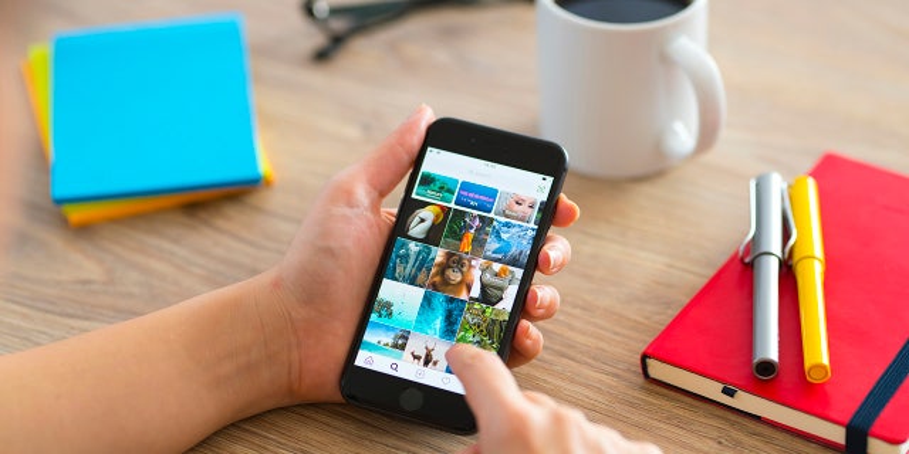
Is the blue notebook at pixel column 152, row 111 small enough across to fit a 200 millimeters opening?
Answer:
Yes
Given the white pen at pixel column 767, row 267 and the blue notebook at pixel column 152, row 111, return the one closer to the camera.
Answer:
The white pen
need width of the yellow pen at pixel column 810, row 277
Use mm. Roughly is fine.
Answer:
13 millimeters
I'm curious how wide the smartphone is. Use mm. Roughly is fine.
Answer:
68 millimeters
